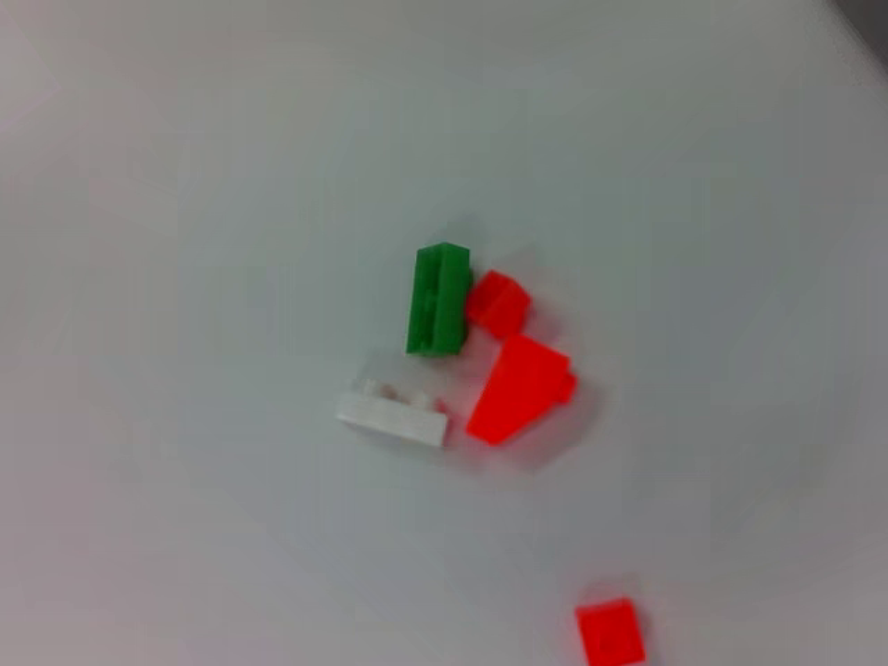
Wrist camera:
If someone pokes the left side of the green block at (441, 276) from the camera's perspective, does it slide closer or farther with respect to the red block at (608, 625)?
closer
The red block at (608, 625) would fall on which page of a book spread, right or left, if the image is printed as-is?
right
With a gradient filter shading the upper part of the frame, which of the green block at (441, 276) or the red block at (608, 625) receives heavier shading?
the green block
